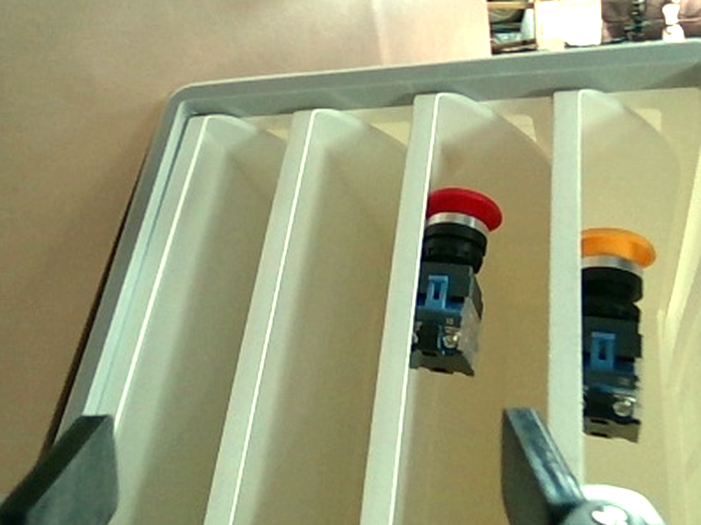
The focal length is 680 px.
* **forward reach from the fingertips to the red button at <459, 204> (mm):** 147
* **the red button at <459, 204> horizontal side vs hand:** right
